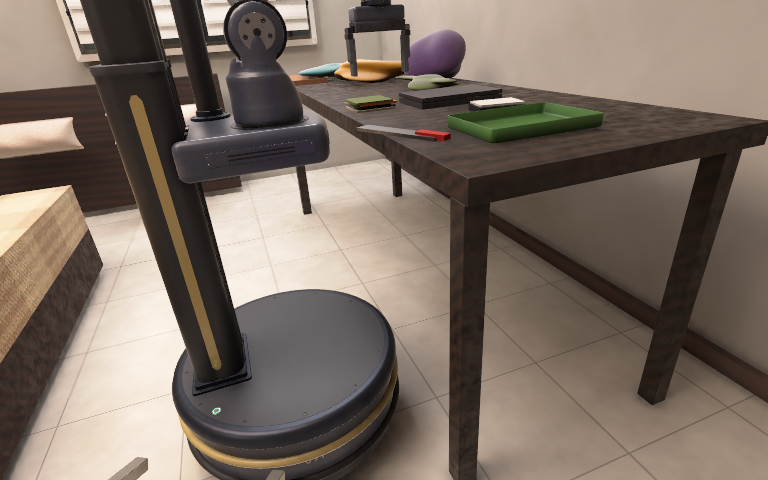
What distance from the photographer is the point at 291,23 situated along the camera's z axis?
9.708 feet

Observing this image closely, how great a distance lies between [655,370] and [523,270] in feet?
2.554

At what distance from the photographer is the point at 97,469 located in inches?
44.44

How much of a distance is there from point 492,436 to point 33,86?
3318mm

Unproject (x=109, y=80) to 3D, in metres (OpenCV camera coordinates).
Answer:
(-0.461, -0.268, 0.712)

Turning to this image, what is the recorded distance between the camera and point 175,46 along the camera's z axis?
9.429ft

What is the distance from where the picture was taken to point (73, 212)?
1.898 meters

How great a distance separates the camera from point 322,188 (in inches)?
122.26

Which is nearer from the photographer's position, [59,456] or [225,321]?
[225,321]

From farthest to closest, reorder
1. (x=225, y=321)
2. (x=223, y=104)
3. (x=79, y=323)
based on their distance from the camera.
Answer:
(x=223, y=104) → (x=79, y=323) → (x=225, y=321)

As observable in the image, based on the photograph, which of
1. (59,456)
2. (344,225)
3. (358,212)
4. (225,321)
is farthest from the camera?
(358,212)

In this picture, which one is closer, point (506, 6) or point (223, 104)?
point (506, 6)

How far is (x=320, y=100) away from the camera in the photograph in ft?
5.259

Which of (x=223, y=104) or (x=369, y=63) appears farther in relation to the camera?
(x=223, y=104)

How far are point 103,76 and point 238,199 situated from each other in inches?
93.04

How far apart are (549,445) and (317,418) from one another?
62.5cm

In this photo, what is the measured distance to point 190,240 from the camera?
86.2cm

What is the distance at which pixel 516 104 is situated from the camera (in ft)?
3.760

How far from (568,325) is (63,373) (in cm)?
179.5

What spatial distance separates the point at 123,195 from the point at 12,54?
39.99 inches

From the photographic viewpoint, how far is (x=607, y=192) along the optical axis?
5.203ft

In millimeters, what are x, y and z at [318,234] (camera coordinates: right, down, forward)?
(-369, -31, 2385)

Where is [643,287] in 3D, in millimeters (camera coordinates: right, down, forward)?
(933, 171, 1524)
